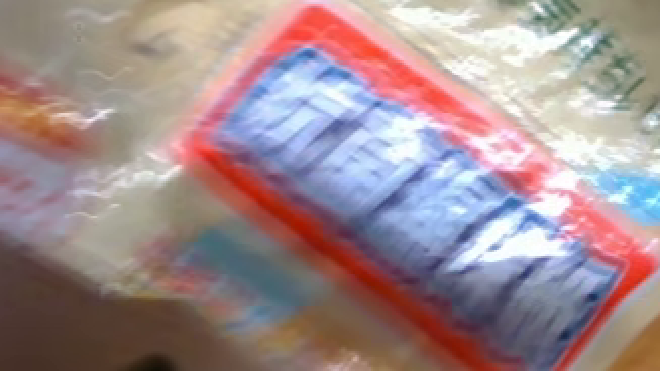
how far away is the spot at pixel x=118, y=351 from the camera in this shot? The scene depth at the spot at pixel x=118, y=351 is 20.9cm.
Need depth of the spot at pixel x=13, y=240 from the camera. Seen from the camera, the spot at pixel x=13, y=240 lies at a depth of 18.7cm.
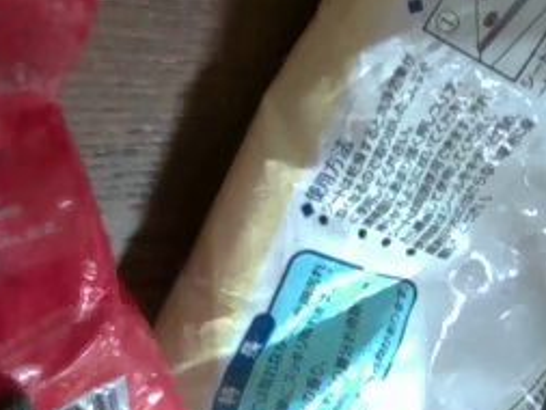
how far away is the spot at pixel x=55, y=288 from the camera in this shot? The scene depth at the spot at pixel x=55, y=288 is 9.6cm.
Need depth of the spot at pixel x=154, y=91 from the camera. Seen from the camera, the spot at pixel x=154, y=91 lies at a depth of 13.4cm.
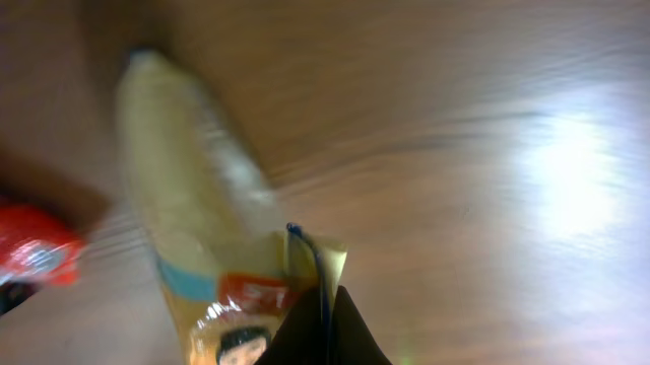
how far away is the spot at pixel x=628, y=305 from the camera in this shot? The scene depth at the spot at pixel x=628, y=305 is 25.6cm.
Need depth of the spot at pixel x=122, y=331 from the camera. Seen from the camera, the spot at pixel x=122, y=331 lies at a depth of 38.8cm.
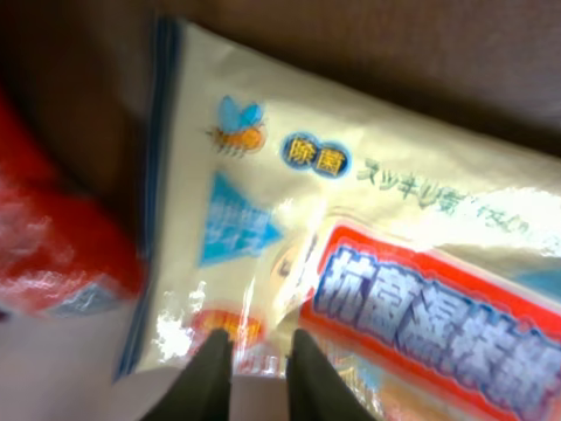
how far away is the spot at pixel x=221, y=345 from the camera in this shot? The scene depth at the spot at pixel x=221, y=345 is 8.1cm.
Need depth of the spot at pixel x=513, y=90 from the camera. Seen from the camera, the spot at pixel x=513, y=90 lies at a depth of 11.8cm.
